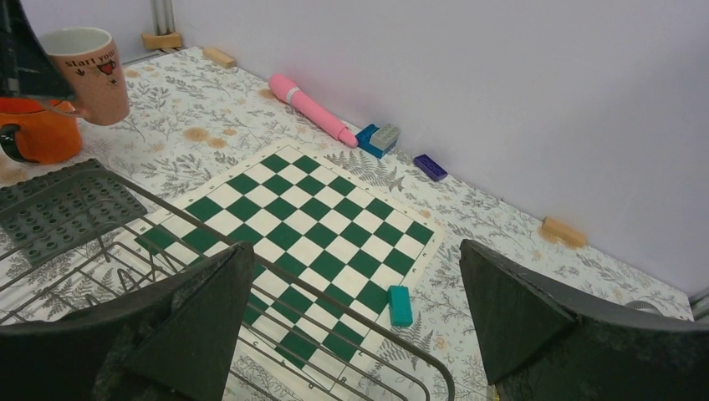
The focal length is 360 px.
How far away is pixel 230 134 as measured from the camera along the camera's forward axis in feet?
2.06

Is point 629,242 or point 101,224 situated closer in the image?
point 101,224

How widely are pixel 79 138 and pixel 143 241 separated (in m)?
0.21

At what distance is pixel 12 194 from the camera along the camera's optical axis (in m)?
0.43

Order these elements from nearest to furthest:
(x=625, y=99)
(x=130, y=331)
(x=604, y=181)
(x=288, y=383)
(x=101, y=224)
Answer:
(x=130, y=331)
(x=288, y=383)
(x=101, y=224)
(x=625, y=99)
(x=604, y=181)

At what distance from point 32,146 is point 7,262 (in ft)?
0.51

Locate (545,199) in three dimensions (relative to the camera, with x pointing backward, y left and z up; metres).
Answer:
(-0.647, -0.337, 0.010)

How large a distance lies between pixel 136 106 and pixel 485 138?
61.1 centimetres

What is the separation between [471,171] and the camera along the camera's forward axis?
686mm

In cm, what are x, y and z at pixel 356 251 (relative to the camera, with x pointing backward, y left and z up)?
(-51.1, 0.2, -6.7)

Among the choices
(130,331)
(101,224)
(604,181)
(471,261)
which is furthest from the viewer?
(604,181)

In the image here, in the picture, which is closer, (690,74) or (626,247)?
(690,74)

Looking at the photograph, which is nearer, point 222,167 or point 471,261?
point 471,261

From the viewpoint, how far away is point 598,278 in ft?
1.96

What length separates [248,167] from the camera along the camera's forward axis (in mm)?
579

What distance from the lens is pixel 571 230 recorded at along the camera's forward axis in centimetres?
64.9

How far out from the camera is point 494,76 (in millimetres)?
571

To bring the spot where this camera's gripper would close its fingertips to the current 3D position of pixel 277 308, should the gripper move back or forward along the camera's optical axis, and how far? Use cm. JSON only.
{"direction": "forward", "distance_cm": 27.4}

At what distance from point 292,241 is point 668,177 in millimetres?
566

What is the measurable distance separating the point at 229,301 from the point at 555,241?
25.60 inches

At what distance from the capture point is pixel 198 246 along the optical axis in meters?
0.46

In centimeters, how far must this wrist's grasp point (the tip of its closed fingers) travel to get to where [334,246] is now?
36.3

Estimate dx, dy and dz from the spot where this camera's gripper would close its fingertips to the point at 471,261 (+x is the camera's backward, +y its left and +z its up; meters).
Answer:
(0.013, -0.044, -0.003)

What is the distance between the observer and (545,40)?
51.1cm

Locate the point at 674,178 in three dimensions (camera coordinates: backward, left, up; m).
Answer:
(-0.534, -0.473, 0.039)

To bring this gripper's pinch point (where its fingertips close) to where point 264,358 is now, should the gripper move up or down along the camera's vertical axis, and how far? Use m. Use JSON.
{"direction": "down", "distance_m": 0.145}

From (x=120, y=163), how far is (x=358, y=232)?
0.36 meters
